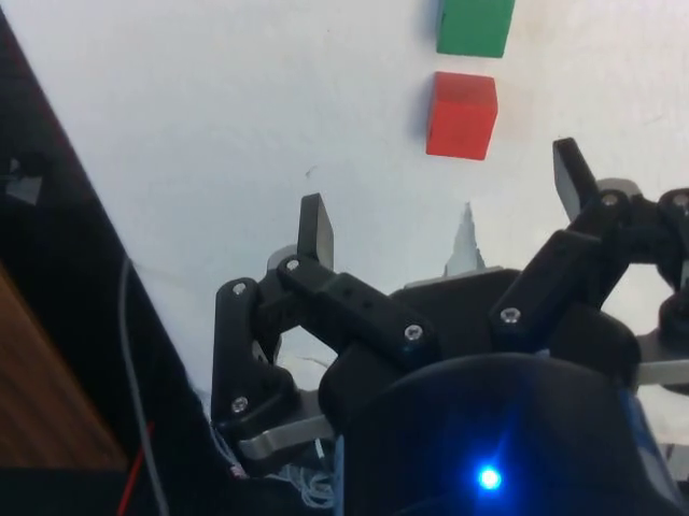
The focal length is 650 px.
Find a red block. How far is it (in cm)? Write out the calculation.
Pixel: (463, 116)
Opposite edges: (457, 157), (467, 75)
Apparent span = sqrt((467 - 457)^2 + (157 - 75)^2) = 83 px
Real span ≈ 6.7 cm
Distance from the camera = focal length * real span / apparent span = 650 * 6.7 / 83 = 52.5 cm
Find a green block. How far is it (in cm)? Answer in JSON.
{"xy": [474, 27], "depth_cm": 45.9}
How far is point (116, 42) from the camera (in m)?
0.550
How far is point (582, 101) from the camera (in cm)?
54.6
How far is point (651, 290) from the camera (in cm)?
68.1
